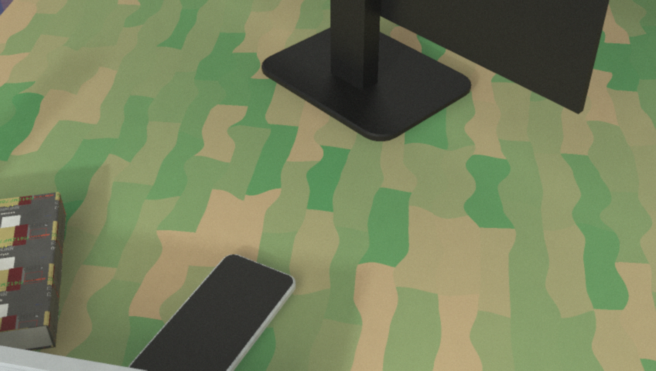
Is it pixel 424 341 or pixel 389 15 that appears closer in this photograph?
pixel 424 341

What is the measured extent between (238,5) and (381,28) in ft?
0.679

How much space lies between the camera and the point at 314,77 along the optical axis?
99.1 centimetres

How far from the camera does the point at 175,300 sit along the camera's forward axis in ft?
2.412

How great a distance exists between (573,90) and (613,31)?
36.9 cm

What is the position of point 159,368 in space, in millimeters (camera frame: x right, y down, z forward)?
(-137, 148, 668)

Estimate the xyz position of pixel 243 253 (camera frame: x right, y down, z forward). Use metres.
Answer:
(-0.080, 0.064, 0.780)

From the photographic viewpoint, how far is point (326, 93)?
0.964 meters

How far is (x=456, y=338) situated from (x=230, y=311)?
0.196 m

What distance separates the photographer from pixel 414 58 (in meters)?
1.023

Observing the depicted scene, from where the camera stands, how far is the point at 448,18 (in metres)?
0.849

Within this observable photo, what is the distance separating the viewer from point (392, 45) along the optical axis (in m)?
1.045

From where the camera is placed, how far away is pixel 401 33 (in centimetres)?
108.8

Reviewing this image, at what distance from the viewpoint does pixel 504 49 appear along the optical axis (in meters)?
0.811

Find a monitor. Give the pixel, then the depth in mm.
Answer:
[422, 83], 979 mm

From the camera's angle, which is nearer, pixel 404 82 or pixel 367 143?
pixel 367 143

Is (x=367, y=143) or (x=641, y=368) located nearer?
(x=641, y=368)

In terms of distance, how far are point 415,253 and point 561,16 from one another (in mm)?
254
